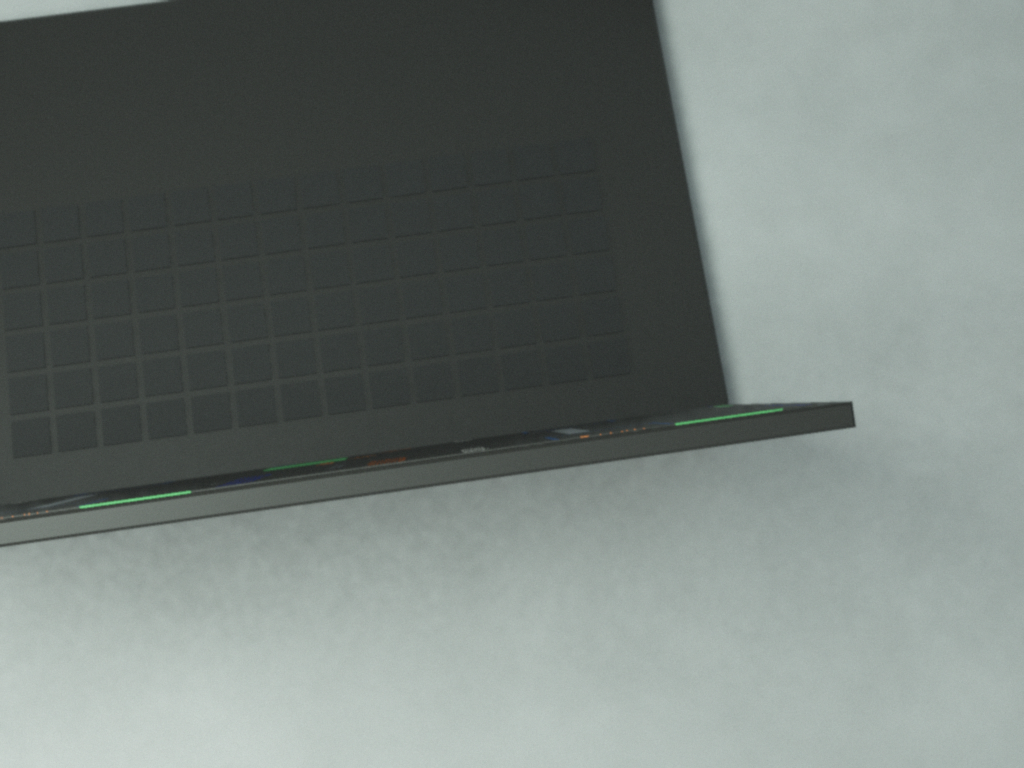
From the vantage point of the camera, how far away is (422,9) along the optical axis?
0.770 m

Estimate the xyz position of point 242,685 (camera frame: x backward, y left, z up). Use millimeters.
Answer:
(-694, 111, -124)

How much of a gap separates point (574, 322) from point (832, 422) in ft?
0.762

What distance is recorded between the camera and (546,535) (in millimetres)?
713

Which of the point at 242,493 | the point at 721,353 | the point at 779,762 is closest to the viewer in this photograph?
the point at 242,493

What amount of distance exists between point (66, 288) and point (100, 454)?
0.076 meters

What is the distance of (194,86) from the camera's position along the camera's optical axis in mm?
758

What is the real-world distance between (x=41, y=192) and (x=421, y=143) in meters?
0.169

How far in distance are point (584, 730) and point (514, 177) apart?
242mm

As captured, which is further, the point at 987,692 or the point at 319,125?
the point at 319,125

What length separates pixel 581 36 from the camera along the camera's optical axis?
76.7cm

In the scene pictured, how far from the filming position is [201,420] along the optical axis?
2.338 ft

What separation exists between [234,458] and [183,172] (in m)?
0.133

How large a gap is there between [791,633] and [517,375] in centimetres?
15.8

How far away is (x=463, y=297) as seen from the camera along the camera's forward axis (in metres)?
0.729

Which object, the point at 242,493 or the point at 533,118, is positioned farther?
the point at 533,118

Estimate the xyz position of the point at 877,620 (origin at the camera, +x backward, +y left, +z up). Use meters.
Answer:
(-0.704, -0.153, -0.099)

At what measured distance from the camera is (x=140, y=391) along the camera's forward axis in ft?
2.352

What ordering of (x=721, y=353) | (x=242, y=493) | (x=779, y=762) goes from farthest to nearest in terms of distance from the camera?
(x=721, y=353)
(x=779, y=762)
(x=242, y=493)

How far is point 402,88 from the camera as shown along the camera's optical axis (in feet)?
2.488

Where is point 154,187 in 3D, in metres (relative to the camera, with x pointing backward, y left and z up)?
(-0.744, 0.158, 0.087)

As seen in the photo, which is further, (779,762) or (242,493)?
(779,762)

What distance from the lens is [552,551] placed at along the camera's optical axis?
0.711 meters
